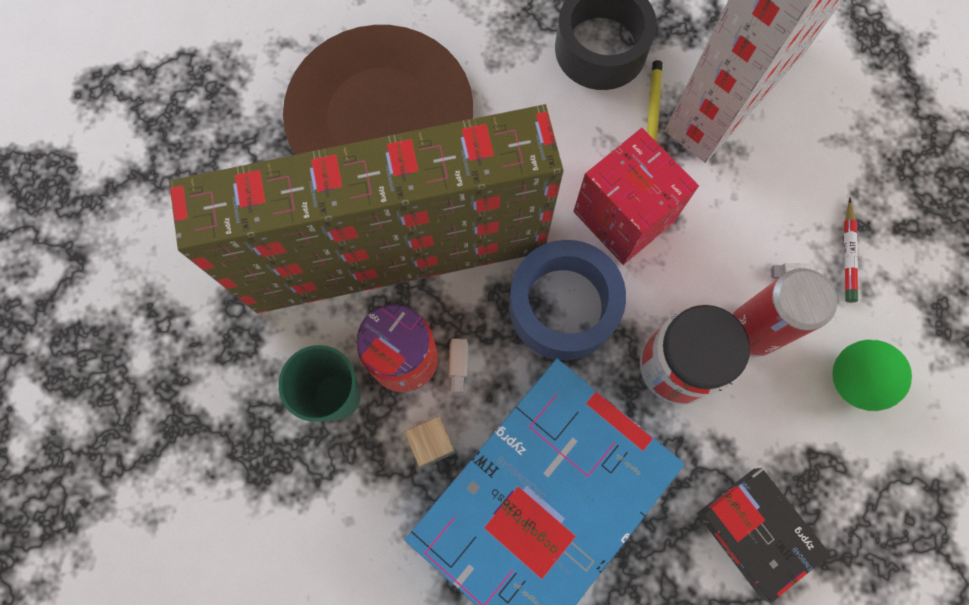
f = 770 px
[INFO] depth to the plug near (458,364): 0.747 m
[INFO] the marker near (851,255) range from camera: 0.775 m
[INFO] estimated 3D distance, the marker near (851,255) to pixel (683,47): 0.285 m
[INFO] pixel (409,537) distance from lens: 0.667 m
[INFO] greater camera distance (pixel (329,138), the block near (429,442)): pixel (329,138)
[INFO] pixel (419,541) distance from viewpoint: 0.666 m
